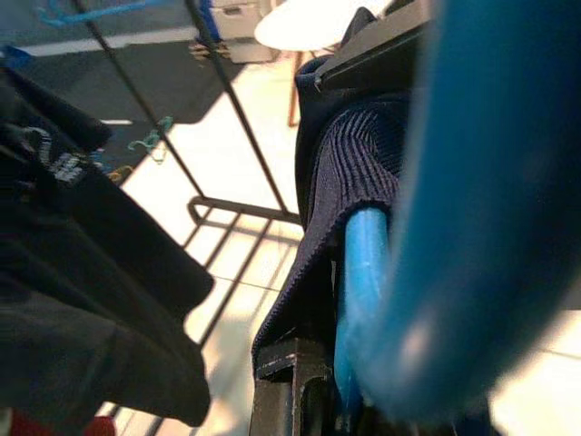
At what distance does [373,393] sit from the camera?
0.072 meters

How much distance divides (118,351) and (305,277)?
389 mm

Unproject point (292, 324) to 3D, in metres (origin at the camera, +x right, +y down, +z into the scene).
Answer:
(0.000, 0.021, 0.071)

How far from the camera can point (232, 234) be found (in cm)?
116.1

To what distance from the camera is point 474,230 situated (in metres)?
0.055

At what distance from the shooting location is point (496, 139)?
5.1cm

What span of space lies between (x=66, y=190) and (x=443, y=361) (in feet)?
1.768

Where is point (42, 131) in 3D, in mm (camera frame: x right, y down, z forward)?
(-333, -114, 485)

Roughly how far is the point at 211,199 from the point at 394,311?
42.28 inches

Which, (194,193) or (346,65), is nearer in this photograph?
(346,65)

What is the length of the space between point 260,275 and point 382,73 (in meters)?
0.963

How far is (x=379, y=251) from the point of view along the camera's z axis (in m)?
0.072

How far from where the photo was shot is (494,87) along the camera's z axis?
50mm

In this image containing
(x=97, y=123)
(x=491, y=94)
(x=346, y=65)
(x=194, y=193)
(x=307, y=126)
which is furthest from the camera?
(x=194, y=193)

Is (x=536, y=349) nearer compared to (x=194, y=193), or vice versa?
(x=536, y=349)

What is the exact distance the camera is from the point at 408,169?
64 mm

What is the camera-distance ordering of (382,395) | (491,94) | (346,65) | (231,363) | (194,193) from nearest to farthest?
(491,94) < (382,395) < (346,65) < (231,363) < (194,193)

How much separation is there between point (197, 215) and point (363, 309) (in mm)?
1158

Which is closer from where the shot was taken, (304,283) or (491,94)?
(491,94)

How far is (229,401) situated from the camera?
2.779 ft

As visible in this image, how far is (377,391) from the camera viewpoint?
0.071 meters

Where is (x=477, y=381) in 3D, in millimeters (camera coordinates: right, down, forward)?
(32, 29, 65)
